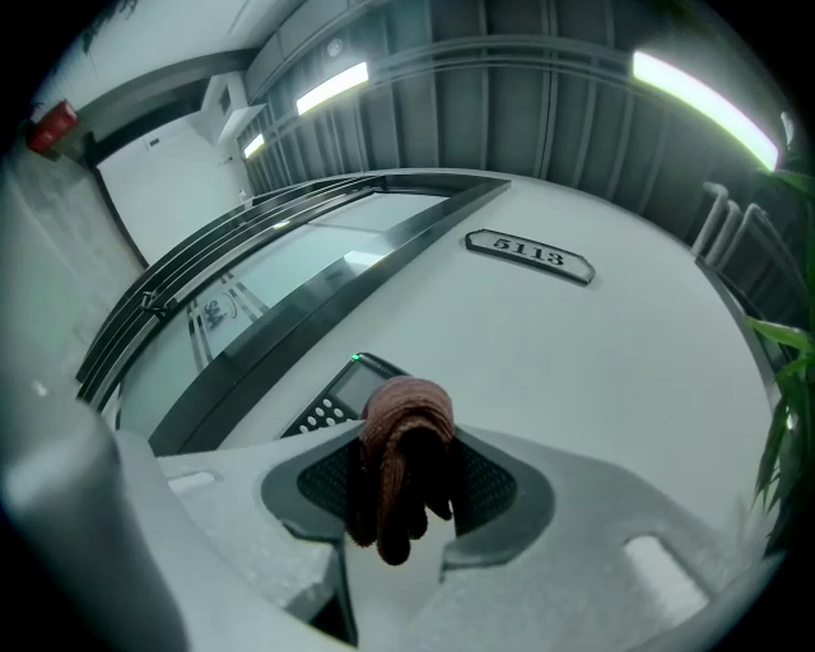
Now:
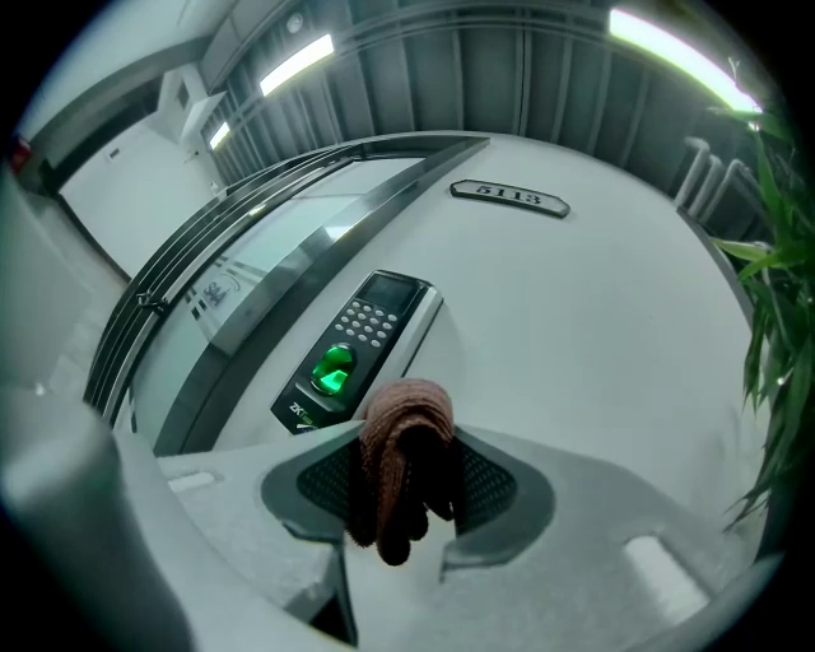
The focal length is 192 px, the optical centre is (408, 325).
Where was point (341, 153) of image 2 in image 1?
[364, 183]
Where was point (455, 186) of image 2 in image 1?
[471, 237]
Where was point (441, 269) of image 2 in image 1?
[441, 348]
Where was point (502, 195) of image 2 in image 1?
[521, 252]
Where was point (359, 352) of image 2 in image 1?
hidden
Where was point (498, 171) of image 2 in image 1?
[518, 222]
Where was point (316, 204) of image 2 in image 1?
[333, 234]
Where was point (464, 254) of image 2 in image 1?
[471, 330]
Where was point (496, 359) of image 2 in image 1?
hidden
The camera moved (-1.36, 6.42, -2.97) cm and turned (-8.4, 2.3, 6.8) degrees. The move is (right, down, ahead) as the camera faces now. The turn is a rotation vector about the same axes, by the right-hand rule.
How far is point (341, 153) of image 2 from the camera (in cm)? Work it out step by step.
In image 1: (364, 183)
Lens distortion: too large to triangulate
Depth ≈ 90.1 cm
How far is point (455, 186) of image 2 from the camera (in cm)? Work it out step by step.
In image 1: (471, 237)
Lens distortion: too large to triangulate
Depth ≈ 38.7 cm
